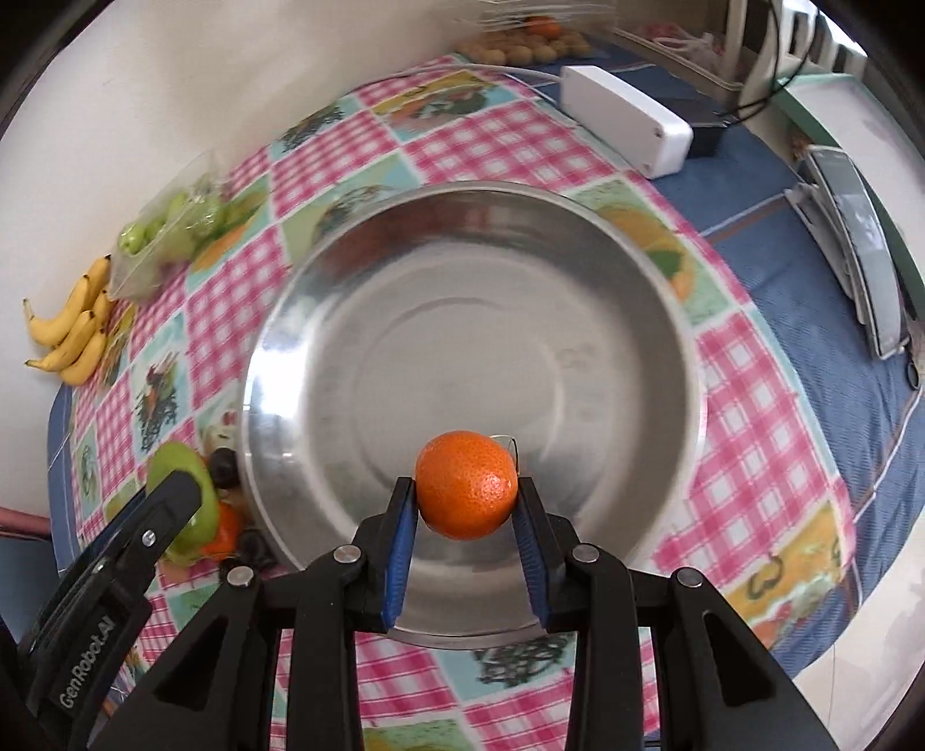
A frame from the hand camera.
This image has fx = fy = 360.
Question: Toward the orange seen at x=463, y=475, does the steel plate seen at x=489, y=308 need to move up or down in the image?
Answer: down

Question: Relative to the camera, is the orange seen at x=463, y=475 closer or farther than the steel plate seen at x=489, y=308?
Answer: closer

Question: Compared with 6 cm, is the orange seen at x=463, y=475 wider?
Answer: No

